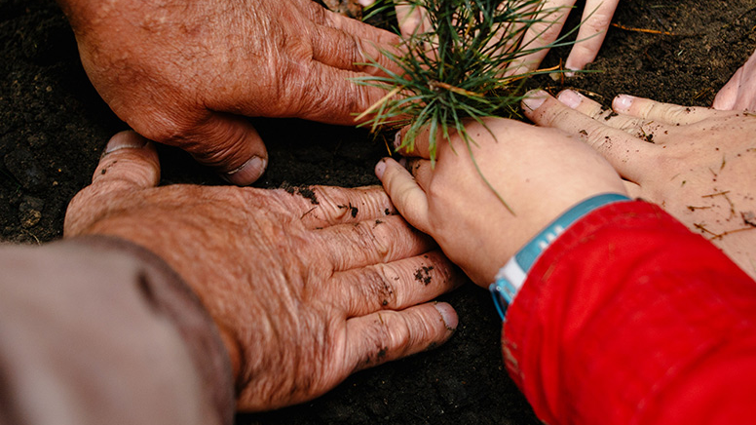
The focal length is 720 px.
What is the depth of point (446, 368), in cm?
30.9
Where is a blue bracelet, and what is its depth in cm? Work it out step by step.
Position in the image: (537, 248)
Endpoints: (490, 296), (623, 193)
Span in pixels = sqrt((623 - 490)^2 + (296 - 193)^2) = 168 px
Physical span ≈ 6.0 cm
Depth = focal length * physical span / span in pixels = 720 * 6.0 / 168 = 25.7 cm
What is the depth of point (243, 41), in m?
0.31
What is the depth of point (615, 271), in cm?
23.0
